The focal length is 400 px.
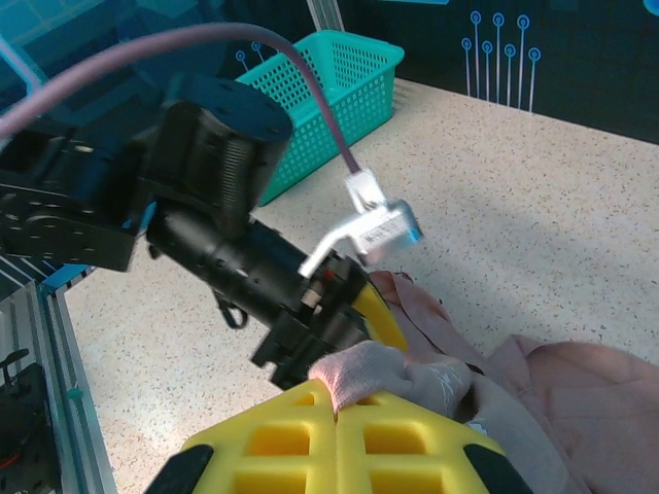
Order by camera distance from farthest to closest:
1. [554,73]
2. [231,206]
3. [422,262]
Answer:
[554,73]
[422,262]
[231,206]

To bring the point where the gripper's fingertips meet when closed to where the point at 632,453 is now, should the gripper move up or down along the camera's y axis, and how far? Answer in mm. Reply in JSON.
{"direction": "down", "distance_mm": 116}

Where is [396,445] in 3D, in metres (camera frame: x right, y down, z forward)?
(0.012, 0.035, 0.072)

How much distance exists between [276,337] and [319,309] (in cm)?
3.3

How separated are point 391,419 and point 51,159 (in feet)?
0.733

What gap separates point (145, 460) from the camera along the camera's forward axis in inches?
16.37

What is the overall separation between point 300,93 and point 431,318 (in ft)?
1.867

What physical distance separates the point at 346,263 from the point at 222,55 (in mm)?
612

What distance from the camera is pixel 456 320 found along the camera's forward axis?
0.410 metres

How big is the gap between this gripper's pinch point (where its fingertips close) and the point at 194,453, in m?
0.039

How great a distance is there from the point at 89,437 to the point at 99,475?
0.053m

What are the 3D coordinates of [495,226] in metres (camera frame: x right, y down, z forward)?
(0.193, -0.028, 0.470)

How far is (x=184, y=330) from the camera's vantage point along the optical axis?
0.516 metres

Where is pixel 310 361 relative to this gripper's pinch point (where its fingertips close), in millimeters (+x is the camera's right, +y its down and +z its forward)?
(-13, 29, 139)

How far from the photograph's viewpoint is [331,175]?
0.632m

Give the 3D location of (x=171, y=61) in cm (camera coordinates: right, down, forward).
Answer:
(-27.3, -32.5, 68.3)

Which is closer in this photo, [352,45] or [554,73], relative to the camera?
[554,73]

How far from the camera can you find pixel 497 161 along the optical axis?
53.8cm

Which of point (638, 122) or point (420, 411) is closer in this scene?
point (420, 411)

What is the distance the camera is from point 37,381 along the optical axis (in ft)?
1.712

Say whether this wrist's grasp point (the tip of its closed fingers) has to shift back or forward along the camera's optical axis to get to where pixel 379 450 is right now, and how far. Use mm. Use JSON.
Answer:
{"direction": "back", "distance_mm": 21}

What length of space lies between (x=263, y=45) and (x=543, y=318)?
678 millimetres

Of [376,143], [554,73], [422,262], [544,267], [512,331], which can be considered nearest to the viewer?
[512,331]

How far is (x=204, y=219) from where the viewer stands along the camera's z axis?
246 mm

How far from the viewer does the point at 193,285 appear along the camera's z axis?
56.8 centimetres

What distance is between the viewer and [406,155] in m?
0.606

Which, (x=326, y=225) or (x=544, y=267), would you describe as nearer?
(x=544, y=267)
